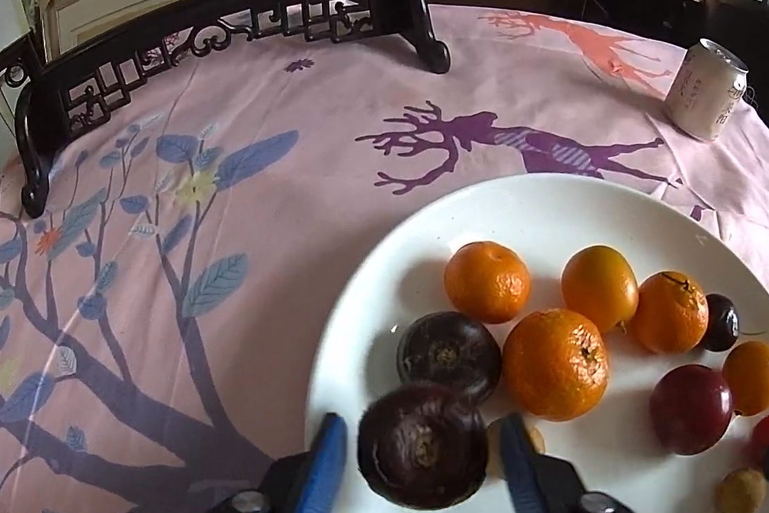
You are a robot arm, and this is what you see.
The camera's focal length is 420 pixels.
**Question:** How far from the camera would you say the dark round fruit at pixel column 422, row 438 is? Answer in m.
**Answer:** 0.108 meters

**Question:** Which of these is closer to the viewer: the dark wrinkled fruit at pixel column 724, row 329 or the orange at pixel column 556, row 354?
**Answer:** the orange

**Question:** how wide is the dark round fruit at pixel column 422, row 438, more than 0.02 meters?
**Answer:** yep

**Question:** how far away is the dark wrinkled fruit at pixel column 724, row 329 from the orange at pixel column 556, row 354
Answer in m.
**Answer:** 0.109 meters

